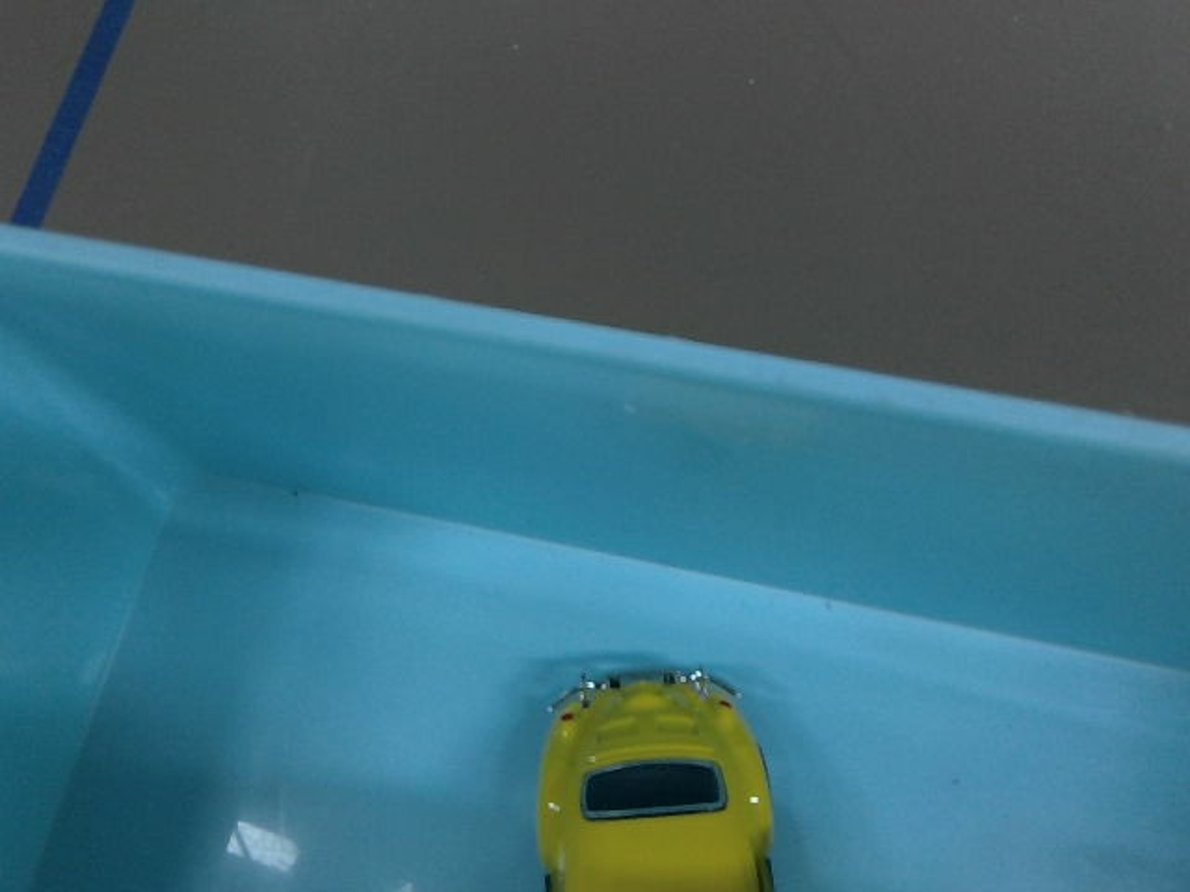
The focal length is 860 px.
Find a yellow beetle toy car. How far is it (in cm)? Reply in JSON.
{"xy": [621, 835], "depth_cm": 16.0}
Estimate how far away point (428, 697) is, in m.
0.207
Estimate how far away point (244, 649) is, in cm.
21.3
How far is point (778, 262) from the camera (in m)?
0.237
